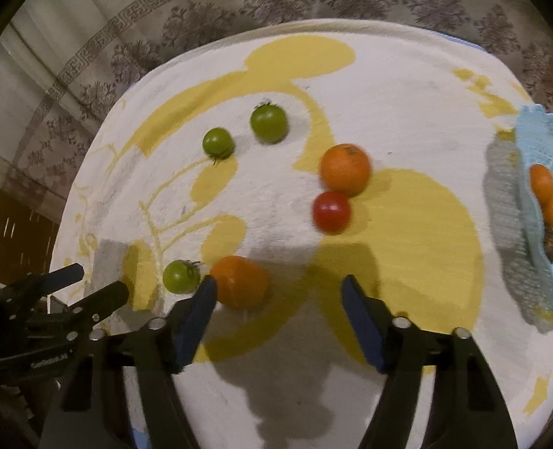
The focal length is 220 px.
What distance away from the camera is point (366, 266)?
0.14 metres

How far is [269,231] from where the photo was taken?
0.566 ft

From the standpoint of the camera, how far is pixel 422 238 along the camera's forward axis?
13.8 centimetres

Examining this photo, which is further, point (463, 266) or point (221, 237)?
point (221, 237)

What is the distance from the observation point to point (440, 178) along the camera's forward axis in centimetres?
14.4

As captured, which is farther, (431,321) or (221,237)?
(221,237)

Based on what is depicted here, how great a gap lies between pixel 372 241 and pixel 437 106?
0.529 feet

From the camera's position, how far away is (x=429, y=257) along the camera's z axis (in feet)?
0.43

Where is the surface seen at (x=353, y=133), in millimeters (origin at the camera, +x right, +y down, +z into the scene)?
(68, -80, 178)

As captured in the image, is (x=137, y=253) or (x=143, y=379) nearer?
(x=143, y=379)

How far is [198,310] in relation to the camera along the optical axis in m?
0.09

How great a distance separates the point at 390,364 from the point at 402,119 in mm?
198

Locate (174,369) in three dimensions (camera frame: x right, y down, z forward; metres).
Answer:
(-0.037, 0.052, 0.062)

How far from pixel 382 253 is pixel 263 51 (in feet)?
1.02

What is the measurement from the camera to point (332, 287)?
5.81 inches

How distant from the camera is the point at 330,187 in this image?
15.3cm

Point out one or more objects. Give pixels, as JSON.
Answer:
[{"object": "basket", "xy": [542, 139]}]

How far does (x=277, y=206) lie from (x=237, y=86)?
0.568ft
